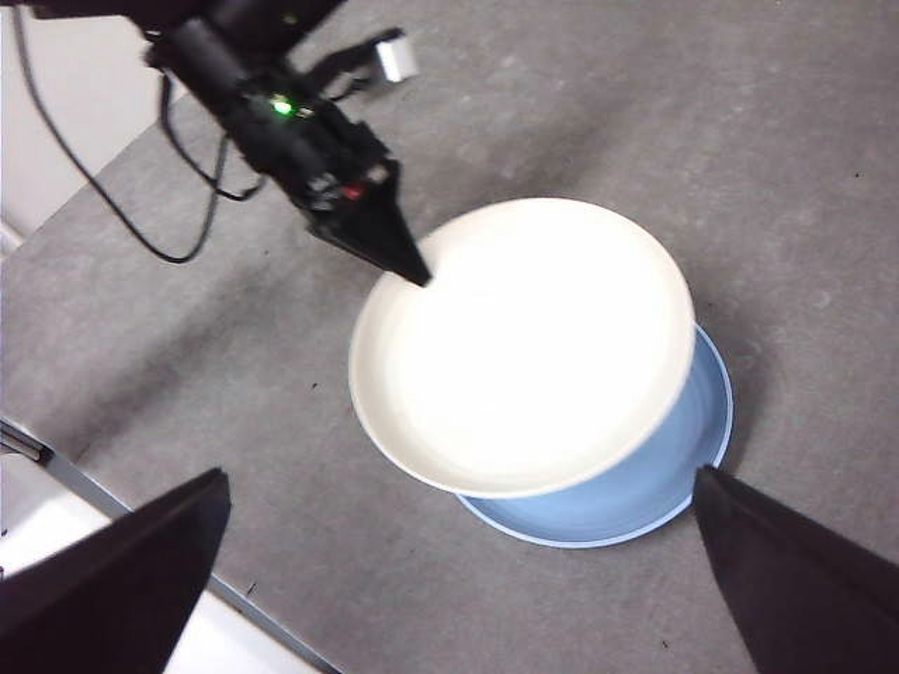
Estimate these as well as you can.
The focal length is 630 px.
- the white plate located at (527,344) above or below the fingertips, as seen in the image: above
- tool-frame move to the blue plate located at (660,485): 0.124 m right, 0.158 m down and 0.230 m forward
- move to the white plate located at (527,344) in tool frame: 0.040 m right, 0.070 m down and 0.247 m forward
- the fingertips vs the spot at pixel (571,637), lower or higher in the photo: higher
